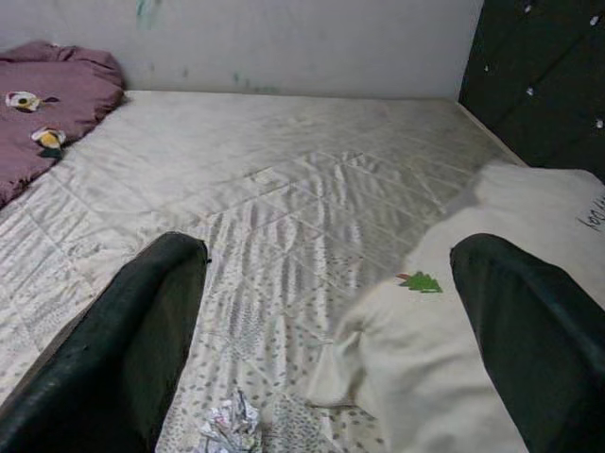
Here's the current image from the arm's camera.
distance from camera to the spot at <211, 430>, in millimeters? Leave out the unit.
431
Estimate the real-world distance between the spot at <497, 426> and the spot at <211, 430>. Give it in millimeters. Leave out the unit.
296
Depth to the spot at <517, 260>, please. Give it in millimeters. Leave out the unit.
81
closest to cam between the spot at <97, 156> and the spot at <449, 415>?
spot at <449, 415>
